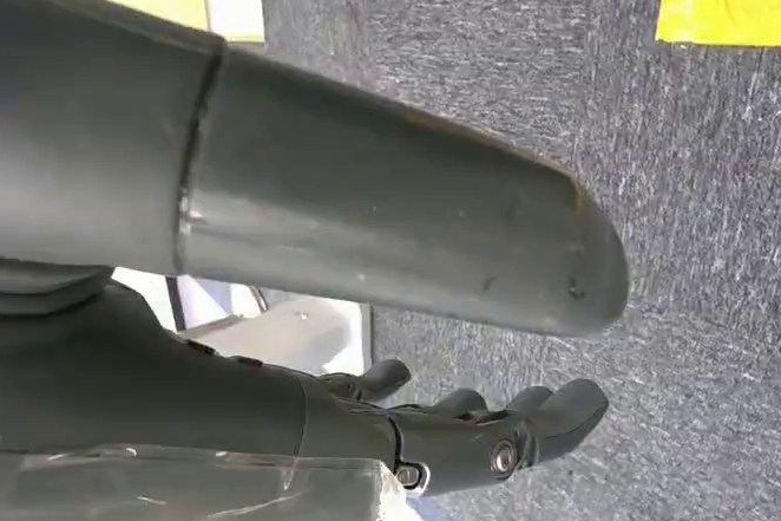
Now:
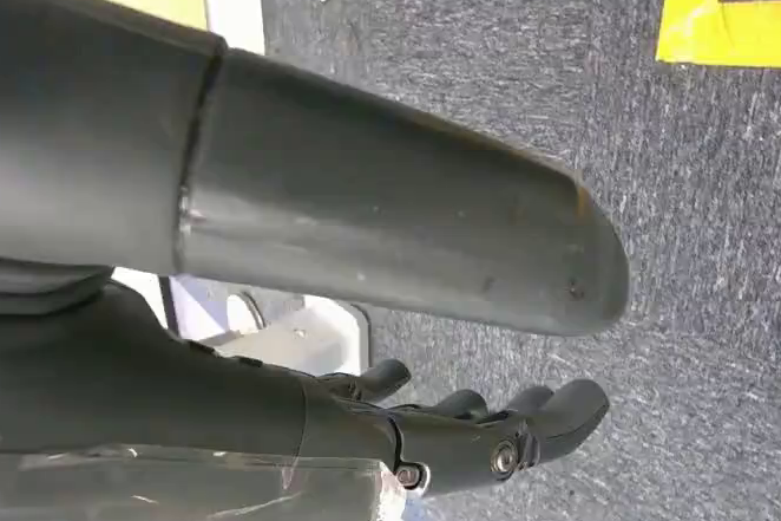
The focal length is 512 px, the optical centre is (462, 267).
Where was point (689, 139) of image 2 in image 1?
[688, 120]
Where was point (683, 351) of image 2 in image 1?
[681, 333]
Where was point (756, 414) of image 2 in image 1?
[752, 394]
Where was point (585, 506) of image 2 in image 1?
[584, 485]
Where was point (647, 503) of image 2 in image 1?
[644, 483]
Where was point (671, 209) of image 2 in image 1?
[670, 191]
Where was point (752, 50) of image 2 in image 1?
[752, 29]
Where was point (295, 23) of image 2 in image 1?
[294, 4]
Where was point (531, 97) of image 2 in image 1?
[530, 78]
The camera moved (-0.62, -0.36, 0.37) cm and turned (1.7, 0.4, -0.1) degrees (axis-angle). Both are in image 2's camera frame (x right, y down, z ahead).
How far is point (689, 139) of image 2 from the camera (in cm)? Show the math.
Match in image 1: (688, 120)
Lens distortion: small
Without the rotation = (688, 120) rotated by (-1.7, -0.4, 0.1) degrees = (682, 137)
Parallax in x = 682 - 689 = -7 px, too small to triangulate
Depth ≈ 59.5 cm
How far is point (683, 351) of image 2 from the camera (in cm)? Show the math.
Match in image 1: (681, 333)
Lens distortion: small
Without the rotation = (681, 333) rotated by (-1.7, -0.4, 0.1) degrees = (678, 349)
Parallax in x = 678 - 683 = -5 px, too small to triangulate
Depth ≈ 66.2 cm
